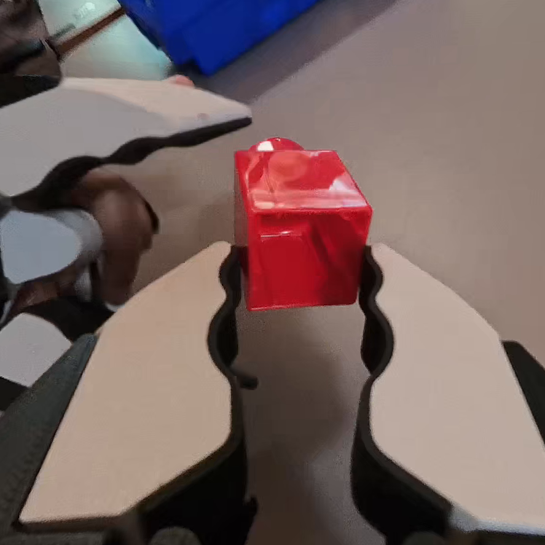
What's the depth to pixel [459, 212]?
approx. 24.9 centimeters
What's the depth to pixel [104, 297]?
approx. 21.8 centimeters
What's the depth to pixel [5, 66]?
approx. 88.9 centimeters
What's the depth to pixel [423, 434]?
approx. 7.4 centimeters
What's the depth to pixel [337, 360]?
approx. 22.8 centimeters
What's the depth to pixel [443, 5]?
approx. 37.6 centimeters
